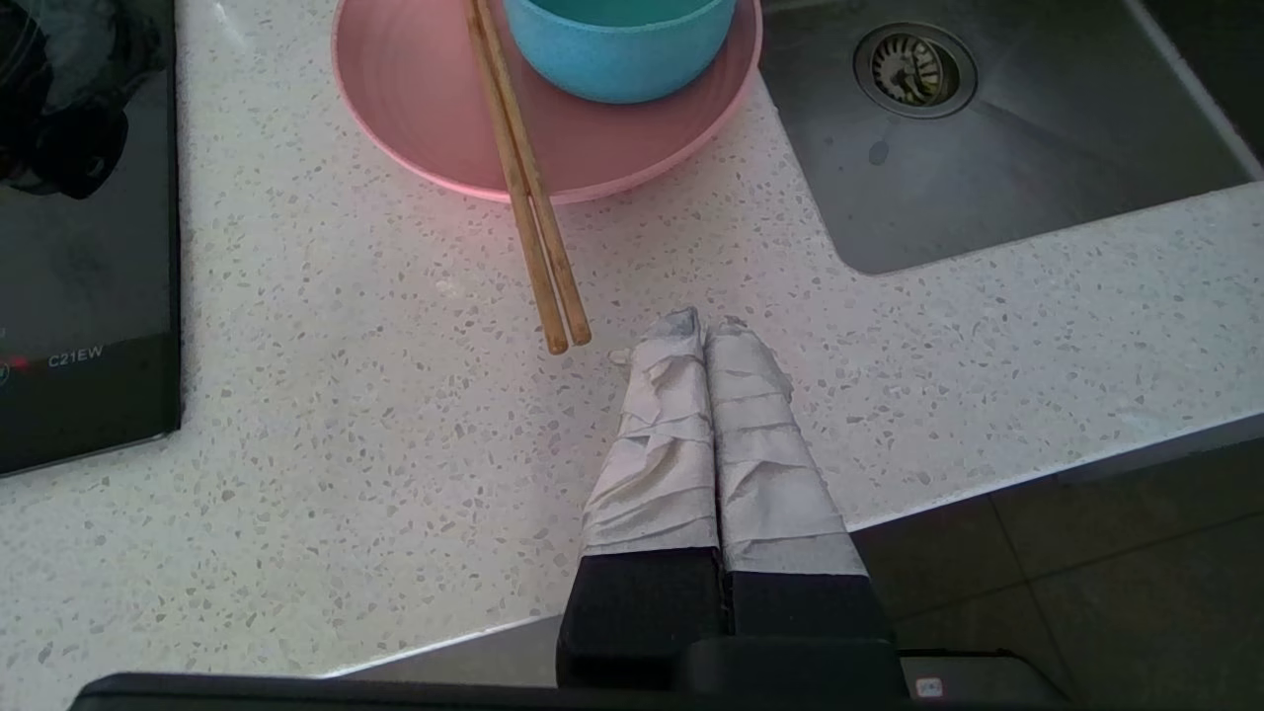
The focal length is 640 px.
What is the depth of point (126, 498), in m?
0.25
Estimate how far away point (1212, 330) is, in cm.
26.7
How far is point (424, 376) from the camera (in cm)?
26.9
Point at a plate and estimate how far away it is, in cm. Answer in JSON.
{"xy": [607, 146], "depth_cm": 29.8}
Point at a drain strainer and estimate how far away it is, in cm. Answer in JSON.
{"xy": [914, 65], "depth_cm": 32.4}
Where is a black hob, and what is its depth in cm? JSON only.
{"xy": [90, 240], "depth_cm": 29.3}
